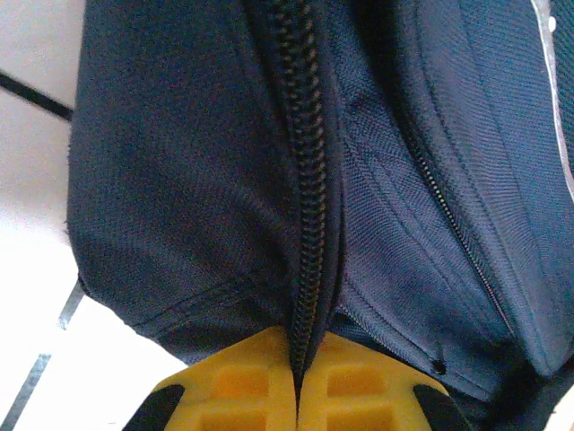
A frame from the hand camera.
From this vantage point, how far off is pixel 42,17? Measure in mm.

88 mm

the camera and pixel 145,119 less than 200 mm apart? (Y/N)

Y

How far from pixel 100,293 is pixel 117,267? Measure in mm.

11 mm

I want to know how far pixel 117,267 is from the camera. Measure in mm.

92 mm

What distance is pixel 22,108 from the camera at? Measure in mm.

91 mm

